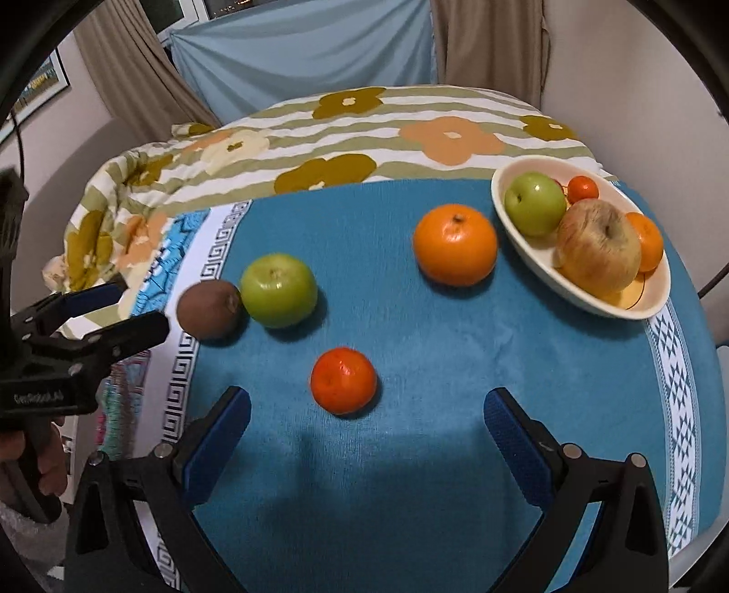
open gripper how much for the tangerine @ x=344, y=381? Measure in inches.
Around 1.5 inches across.

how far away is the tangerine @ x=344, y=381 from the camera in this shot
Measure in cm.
About 14.5 centimeters from the camera.

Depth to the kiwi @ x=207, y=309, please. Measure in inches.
7.2 inches.

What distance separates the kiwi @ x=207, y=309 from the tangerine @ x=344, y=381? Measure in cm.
Approximately 11.7 centimeters.

